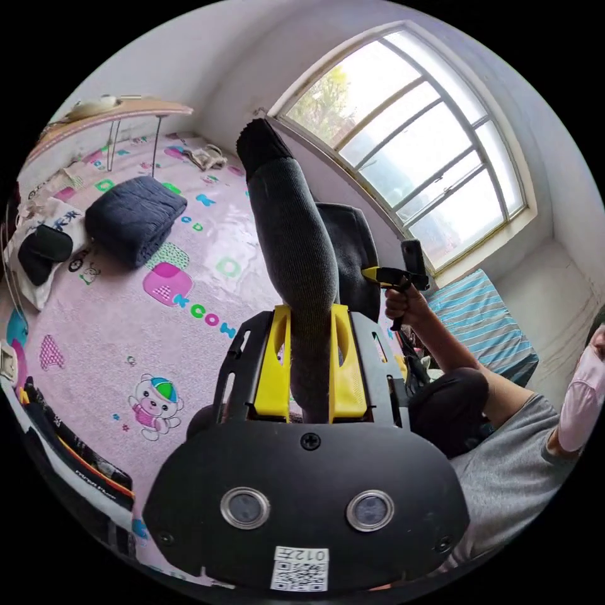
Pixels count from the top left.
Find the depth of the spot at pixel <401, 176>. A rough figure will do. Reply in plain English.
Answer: About 55 inches from the camera.
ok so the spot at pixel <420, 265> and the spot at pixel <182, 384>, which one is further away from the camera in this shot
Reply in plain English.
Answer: That's the spot at pixel <182, 384>.
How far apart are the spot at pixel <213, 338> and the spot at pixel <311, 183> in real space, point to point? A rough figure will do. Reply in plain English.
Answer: Just about 63 inches.
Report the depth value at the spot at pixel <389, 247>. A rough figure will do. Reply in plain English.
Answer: That's 70 inches.
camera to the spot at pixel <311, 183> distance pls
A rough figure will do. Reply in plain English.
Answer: 56 inches.
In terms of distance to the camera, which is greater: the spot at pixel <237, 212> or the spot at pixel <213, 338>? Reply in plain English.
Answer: That would be the spot at pixel <237, 212>.
